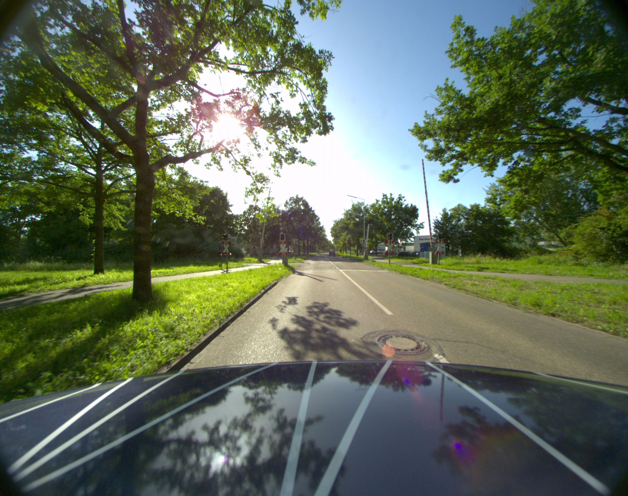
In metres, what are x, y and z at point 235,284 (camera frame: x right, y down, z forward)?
(-3.22, 1.39, 8.91)

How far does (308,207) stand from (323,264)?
29006mm

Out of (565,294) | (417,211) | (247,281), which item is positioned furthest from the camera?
(417,211)

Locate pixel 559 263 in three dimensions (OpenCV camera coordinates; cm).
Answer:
(1909, 105, 1725)

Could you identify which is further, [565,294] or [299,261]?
[299,261]

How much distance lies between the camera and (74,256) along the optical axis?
97.9ft

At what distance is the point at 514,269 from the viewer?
561 inches

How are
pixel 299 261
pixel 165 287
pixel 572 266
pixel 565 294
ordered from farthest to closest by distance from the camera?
pixel 299 261 > pixel 572 266 > pixel 165 287 > pixel 565 294

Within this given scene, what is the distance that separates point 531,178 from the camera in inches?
340

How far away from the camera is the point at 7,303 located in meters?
6.55

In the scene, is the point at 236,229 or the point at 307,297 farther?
the point at 236,229

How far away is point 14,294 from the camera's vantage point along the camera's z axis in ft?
23.6

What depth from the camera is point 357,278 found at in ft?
38.4

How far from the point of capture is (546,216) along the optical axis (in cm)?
3251

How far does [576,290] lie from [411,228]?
1599 inches

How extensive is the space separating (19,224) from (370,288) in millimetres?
55489

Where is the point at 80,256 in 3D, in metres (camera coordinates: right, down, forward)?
(-31.89, 0.76, 29.92)

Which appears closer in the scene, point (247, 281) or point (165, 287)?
point (165, 287)

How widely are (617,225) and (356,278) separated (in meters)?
15.3

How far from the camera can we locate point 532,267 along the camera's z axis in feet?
50.1

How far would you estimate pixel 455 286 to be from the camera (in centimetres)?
899

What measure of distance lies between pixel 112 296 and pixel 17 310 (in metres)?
1.90

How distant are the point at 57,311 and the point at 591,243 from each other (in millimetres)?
26271
